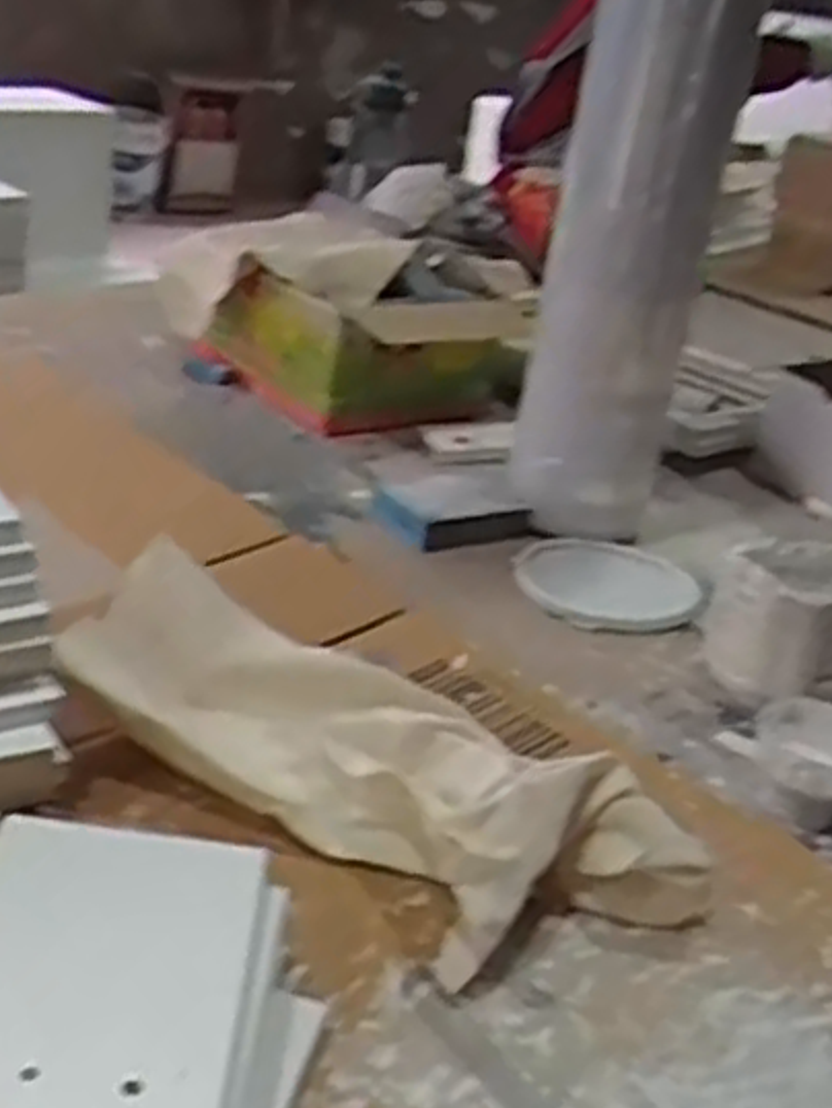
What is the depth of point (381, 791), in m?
0.607
